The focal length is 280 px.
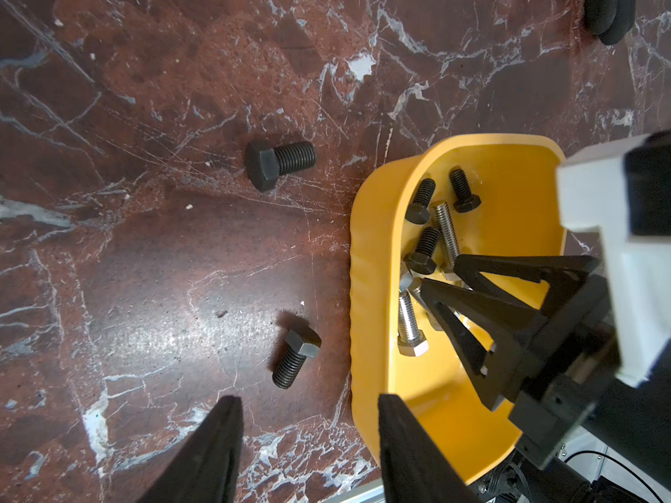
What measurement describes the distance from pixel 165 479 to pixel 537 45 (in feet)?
1.240

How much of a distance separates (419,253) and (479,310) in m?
0.066

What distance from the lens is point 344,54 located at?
18.5 cm

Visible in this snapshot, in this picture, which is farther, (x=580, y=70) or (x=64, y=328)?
(x=580, y=70)

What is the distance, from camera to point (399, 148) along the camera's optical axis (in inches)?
8.70

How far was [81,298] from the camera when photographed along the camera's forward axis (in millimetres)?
138

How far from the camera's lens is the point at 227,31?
149mm

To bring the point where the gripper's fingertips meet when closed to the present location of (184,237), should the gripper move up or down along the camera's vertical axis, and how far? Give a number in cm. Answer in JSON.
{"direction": "up", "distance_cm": 5.8}

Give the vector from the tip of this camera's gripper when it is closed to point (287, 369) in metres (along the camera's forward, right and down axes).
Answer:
(0.096, -0.025, 0.026)

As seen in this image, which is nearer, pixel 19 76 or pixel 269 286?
pixel 19 76

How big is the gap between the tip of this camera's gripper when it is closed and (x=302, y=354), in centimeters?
9.7

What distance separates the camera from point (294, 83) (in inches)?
6.78

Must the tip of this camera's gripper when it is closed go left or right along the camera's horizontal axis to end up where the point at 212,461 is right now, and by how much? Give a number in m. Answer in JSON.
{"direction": "left", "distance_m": 0.022}

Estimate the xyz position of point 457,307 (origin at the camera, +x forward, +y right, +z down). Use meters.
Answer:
(0.188, 0.076, 0.033)

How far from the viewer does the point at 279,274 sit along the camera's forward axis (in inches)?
7.54

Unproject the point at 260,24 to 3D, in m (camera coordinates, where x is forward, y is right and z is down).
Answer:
(0.157, -0.043, -0.121)

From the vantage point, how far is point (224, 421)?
0.077m

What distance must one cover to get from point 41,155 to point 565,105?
0.431m

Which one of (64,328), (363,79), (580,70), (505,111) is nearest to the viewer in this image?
(64,328)

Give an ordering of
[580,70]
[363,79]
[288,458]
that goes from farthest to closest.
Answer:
[580,70]
[288,458]
[363,79]

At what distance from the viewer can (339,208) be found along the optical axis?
20.4 centimetres

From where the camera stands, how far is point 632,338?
12.5 cm

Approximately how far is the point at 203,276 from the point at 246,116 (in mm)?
94

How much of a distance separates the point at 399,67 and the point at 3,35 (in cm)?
21.5

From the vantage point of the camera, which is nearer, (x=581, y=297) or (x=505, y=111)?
(x=581, y=297)

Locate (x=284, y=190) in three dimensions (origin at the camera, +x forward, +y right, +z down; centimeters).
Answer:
(18.2, -3.4, -3.7)
